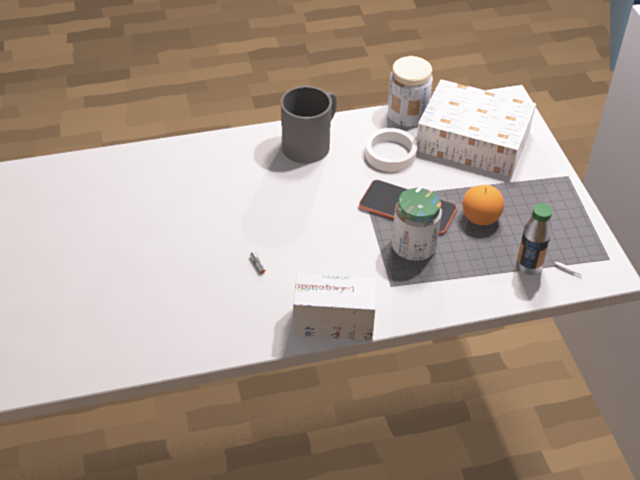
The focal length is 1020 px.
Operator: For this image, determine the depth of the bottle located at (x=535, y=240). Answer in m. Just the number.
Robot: 1.63
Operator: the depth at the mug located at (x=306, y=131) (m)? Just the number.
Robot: 1.81
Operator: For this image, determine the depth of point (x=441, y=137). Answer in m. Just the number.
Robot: 1.85
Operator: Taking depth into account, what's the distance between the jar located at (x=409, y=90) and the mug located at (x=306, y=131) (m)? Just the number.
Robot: 0.21
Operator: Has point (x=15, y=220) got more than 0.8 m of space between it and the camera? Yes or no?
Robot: yes
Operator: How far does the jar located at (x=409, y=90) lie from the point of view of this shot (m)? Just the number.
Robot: 1.87
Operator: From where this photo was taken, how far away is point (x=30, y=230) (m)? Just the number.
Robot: 1.74
